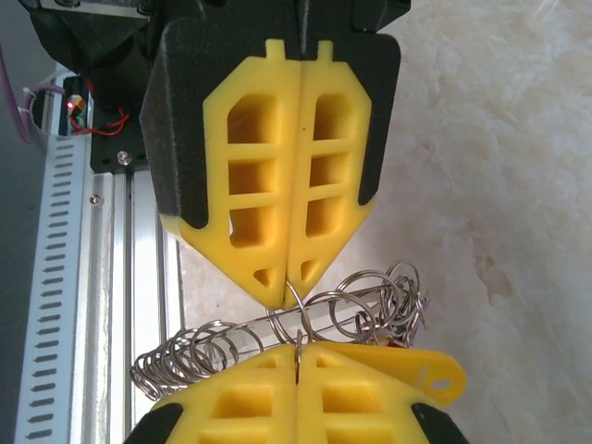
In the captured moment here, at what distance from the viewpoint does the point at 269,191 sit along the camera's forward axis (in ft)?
0.266

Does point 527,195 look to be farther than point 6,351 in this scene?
Yes

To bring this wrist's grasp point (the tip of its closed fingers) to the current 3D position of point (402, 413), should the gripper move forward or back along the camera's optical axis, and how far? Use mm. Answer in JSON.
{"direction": "back", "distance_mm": 33}

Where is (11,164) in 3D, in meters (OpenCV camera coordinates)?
(-0.286, -0.062, 0.361)

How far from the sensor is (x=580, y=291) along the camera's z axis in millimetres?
321

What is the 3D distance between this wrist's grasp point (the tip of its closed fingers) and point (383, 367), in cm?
2.2

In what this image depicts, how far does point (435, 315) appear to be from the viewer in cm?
31.2

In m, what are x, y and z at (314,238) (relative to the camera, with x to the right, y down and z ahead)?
(0.004, 0.003, 0.092)

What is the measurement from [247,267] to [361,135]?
0.041 m

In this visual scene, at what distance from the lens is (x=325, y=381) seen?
0.233 feet

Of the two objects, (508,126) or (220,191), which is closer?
(220,191)

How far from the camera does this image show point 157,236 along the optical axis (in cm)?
33.7

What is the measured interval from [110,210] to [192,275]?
0.349 ft

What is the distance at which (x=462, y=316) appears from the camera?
1.024 ft

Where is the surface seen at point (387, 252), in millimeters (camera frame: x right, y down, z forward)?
(83, 24, 333)

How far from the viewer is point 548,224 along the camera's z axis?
0.346 metres

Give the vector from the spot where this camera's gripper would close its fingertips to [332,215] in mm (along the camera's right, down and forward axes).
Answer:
(9, -38, 2)

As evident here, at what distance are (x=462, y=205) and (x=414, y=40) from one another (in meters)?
0.223

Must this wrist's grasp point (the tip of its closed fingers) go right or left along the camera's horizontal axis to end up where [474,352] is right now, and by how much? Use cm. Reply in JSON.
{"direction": "right", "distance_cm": 14.8}

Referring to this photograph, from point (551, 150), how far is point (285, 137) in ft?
1.349

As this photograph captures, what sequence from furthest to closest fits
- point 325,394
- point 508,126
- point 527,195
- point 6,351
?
point 508,126
point 527,195
point 6,351
point 325,394

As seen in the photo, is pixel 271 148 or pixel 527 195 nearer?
pixel 271 148

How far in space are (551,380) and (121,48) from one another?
1.506ft

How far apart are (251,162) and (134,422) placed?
0.931 ft

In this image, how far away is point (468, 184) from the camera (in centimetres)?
36.1

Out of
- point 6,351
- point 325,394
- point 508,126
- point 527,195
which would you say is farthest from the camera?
point 508,126

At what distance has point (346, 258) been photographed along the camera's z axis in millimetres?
331
